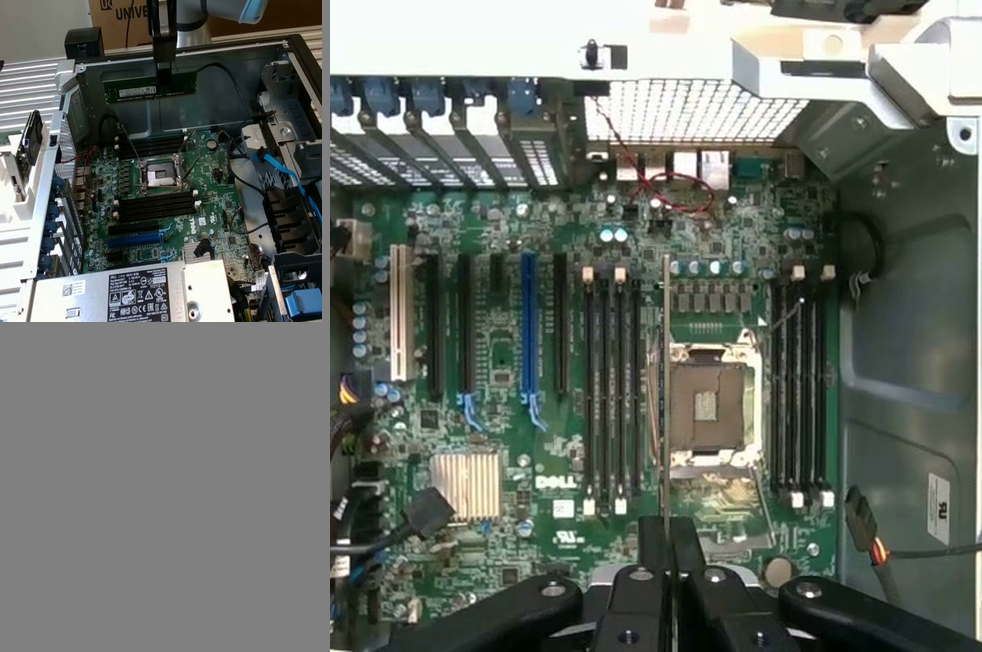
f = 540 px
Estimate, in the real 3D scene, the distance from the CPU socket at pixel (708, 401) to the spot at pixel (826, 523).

Around 11.9 cm

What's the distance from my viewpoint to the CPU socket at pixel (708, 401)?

Around 36.4 cm

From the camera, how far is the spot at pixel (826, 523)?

Around 37.3 cm

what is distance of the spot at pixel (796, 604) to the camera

Around 9.8 cm

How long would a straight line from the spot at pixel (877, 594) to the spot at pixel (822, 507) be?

Around 5.8 cm

